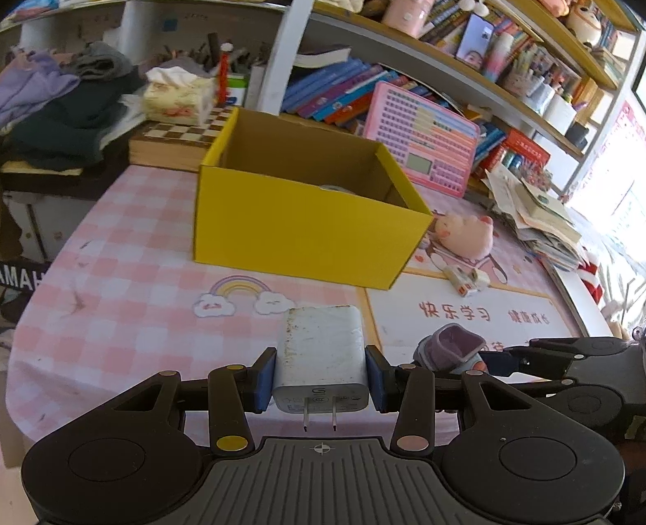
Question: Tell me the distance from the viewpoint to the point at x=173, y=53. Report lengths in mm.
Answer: Roughly 607 millimeters.

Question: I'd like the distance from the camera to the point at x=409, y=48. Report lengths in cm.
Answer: Roughly 61 centimeters.

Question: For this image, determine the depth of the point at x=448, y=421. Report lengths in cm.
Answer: Roughly 27 centimeters.

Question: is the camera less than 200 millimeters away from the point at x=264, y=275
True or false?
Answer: False.

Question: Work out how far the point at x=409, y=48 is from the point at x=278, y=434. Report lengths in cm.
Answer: Roughly 82 centimeters.

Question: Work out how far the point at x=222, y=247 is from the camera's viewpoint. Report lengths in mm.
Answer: Roughly 312 millimeters.

